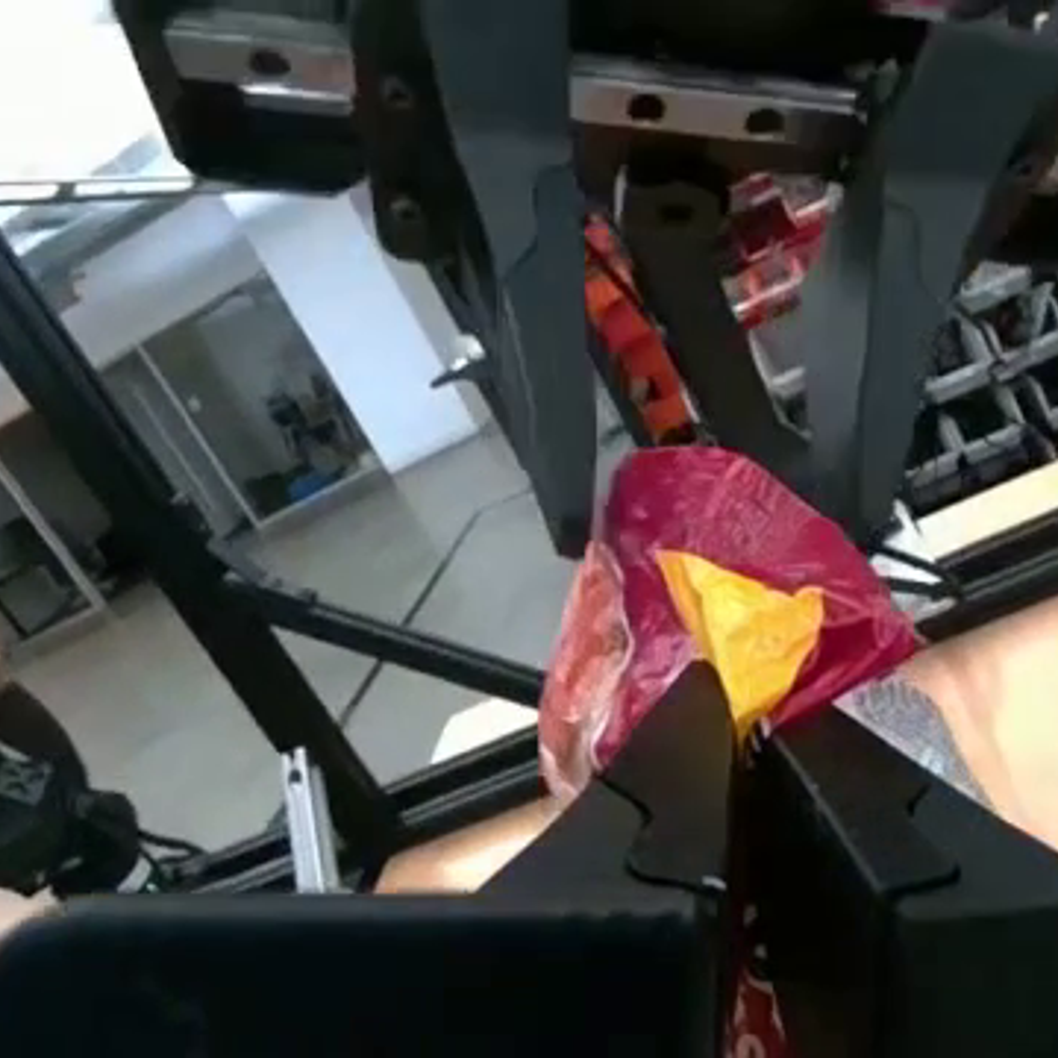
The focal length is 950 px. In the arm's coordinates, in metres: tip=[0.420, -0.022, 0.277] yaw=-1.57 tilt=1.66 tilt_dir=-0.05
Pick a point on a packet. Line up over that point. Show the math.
Packet: pixel (692, 592)
Going straight down, the gripper lands at: (727, 697)
Offset right in the image ≈ 0.002 m
Offset up in the image ≈ -0.004 m
Image right, in the arm's axes = (cos(yaw), sin(yaw)) = (cos(-1.57), sin(-1.57)) = (0.001, -1.000)
Image up, in the arm's axes = (-sin(yaw), cos(yaw)) = (1.000, 0.001)
Move = offset right · image right + offset up · image up = 0.002 · (0.001, -1.000) + (-0.004) · (1.000, 0.001) = (-0.004, -0.002) m
New position = tip + move = (0.420, -0.022) + (-0.004, -0.002) = (0.416, -0.024) m
Distance to move = √((-0.004)² + (-0.002)²) = 0.004 m
Lined up before moving (within 0.02 m)? 0.004 < 0.02, so yes
